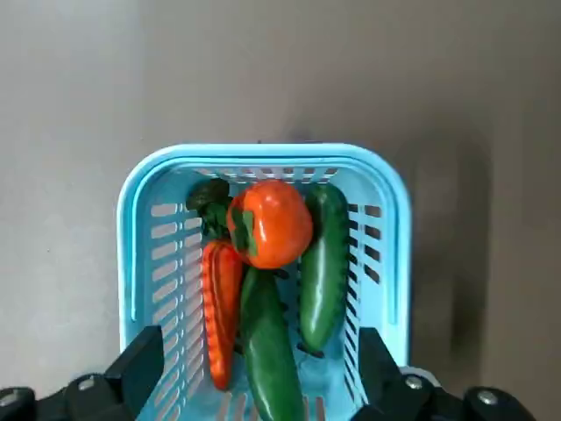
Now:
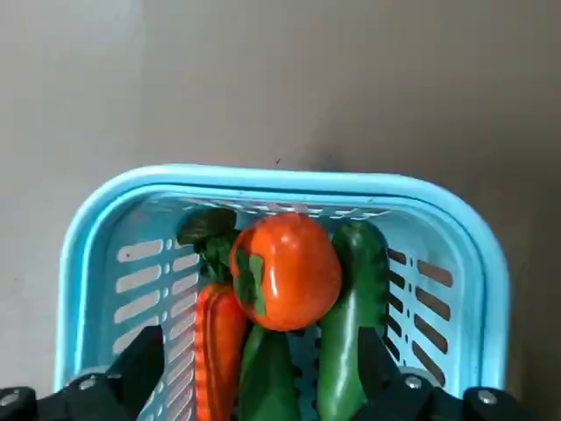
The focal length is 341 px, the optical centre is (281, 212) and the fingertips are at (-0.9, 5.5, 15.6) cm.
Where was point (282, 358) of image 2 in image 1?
[272, 291]
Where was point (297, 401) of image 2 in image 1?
[286, 328]
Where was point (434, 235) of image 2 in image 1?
[369, 184]
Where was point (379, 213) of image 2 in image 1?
[334, 173]
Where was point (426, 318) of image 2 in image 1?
[370, 244]
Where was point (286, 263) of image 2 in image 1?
[270, 216]
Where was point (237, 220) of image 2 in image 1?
[230, 189]
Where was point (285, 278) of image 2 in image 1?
[270, 227]
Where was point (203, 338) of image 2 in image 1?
[210, 281]
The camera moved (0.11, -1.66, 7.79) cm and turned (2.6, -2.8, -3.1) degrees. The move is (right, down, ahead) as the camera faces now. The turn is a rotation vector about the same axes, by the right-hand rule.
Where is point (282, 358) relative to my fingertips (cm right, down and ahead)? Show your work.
In image 1: (272, 291)
Lens distortion: small
Corrected for the turn = (272, 291) rotated by (-2.6, 2.8, 3.1) degrees = (284, 307)
Parallax in y = 307 - 358 = -51 px
Pixels from centre = 307 - 212 = 95 px
Depth = (focal length * move down - pixels from centre * move ahead) / parallax = (341 * (-1.66) - 95 * 7.79) / (-51) = (-566.06 - 740.05) / (-51) = -1306.11 / (-51) = 25.6 cm
Right of the camera = (x - centre x) * depth / focal length = (282 - 281) * 25.6 / 341 = 0.1 cm
Down from the camera = (y - centre y) * depth / focal length = (358 - 212) * 25.6 / 341 = 11.0 cm
Offset = (right, down, depth) - fingertips = (0.1, 11.0, 25.6) - (-0.9, 5.5, 15.6) = (1.0, 5.5, 10.0) cm
Would closing now pinch that exact spot? no
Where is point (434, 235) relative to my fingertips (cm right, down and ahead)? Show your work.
In image 1: (369, 184)
Lens distortion: small
Corrected for the turn = (369, 184) rotated by (-2.6, 2.8, 3.1) degrees = (388, 205)
Parallax in x = 388 - 434 = -46 px
Pixels from centre = 388 - 281 = 107 px
Depth = (focal length * move right - pixels from centre * move ahead) / parallax = (341 * 0.11 - 107 * 7.79) / (-46) = (37.51 - 833.53) / (-46) = -796.02 / (-46) = 17.3 cm
Right of the camera = (x - centre x) * depth / focal length = (434 - 281) * 17.3 / 341 = 7.8 cm
Down from the camera = (y - centre y) * depth / focal length = (235 - 212) * 17.3 / 341 = 1.2 cm
Offset = (right, down, depth) - fingertips = (7.8, 1.2, 17.3) - (-0.9, 5.5, 15.6) = (8.7, -4.3, 1.7) cm
Would closing now pinch that exact spot? no
